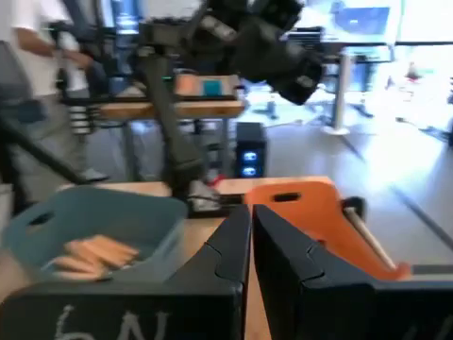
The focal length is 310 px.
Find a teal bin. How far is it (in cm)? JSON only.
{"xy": [138, 218], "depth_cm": 60.1}
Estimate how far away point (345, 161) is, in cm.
316.1
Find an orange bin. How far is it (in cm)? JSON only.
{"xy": [303, 201], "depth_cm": 62.9}
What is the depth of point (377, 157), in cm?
324.0
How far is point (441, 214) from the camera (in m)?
2.234
